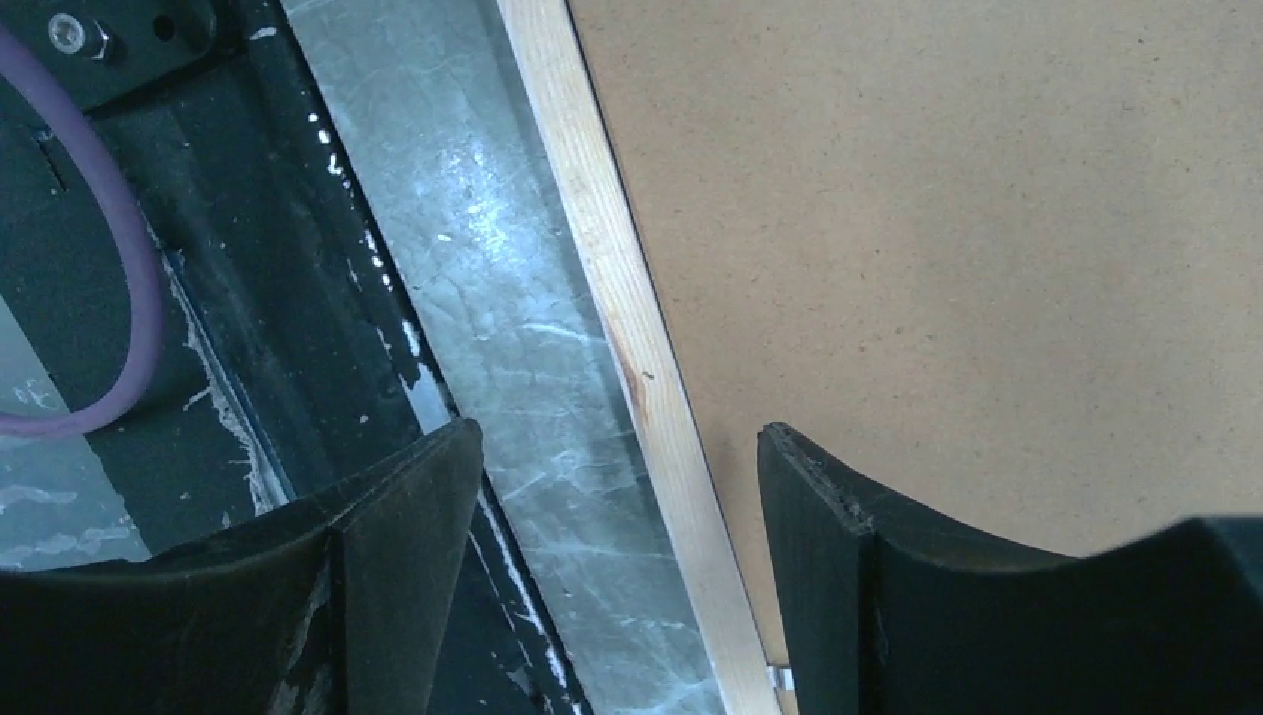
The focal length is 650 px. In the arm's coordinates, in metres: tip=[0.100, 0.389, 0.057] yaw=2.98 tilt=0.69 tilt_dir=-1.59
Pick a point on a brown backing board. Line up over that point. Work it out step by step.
Brown backing board: at (940, 182)
Where the gripper would land: (633, 406)
Gap right in the picture ≈ 0.078 m
Gap up in the picture ≈ 0.058 m
Picture right, in the arm's axes = (cos(yaw), sin(yaw)) = (cos(2.98), sin(2.98)) = (-0.987, 0.161)
Picture up, in the arm's axes = (-sin(yaw), cos(yaw)) = (-0.161, -0.987)
Move = gap right · picture right + gap up · picture up = 0.078 · (-0.987, 0.161) + 0.058 · (-0.161, -0.987) = (-0.086, -0.045) m
New position = tip + move = (0.100, 0.389) + (-0.086, -0.045) = (0.014, 0.344) m
Length of the move = √((-0.086)² + (-0.045)²) = 0.097 m
Lined up to begin with (within 0.02 m)? 0.097 ≥ 0.02, so no
